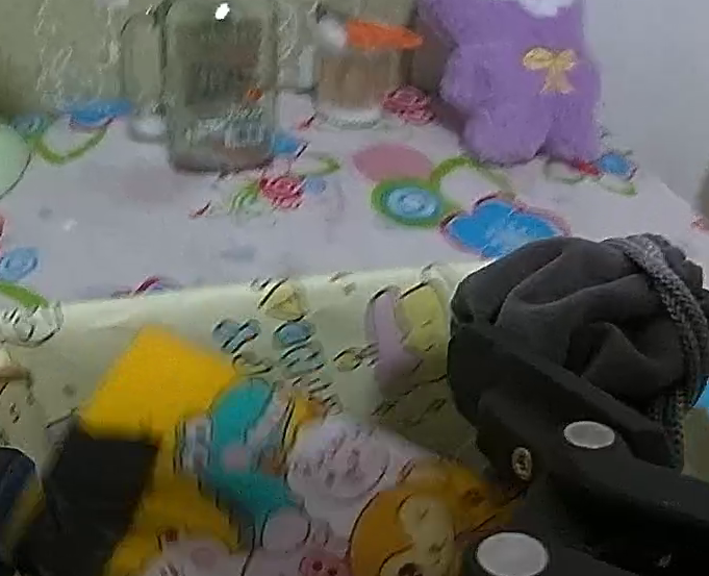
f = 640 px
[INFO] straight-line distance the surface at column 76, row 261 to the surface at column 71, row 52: 23.6 cm.
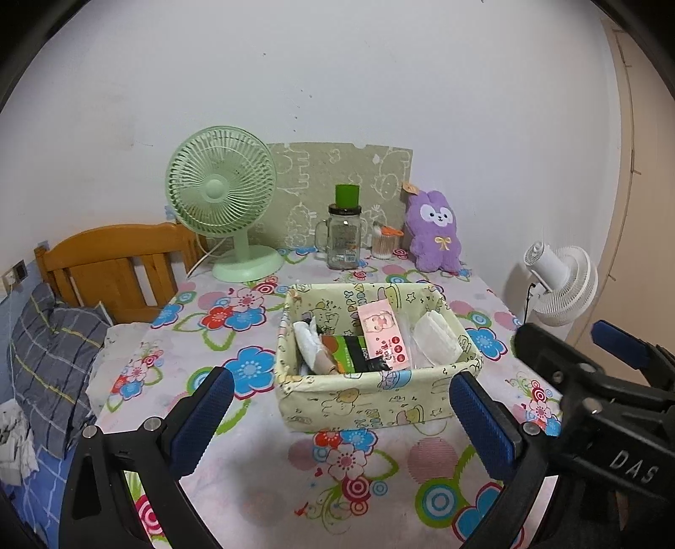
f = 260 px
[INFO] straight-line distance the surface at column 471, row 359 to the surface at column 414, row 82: 65.8 cm.
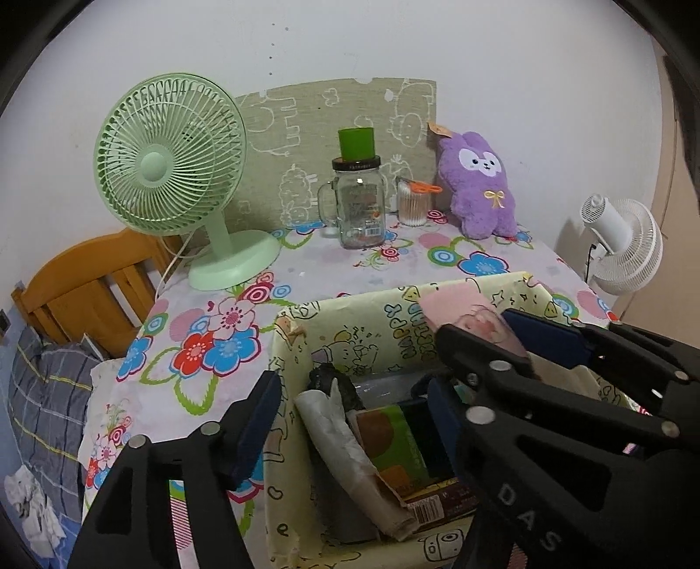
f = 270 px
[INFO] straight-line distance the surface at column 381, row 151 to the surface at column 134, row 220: 43.6 cm.
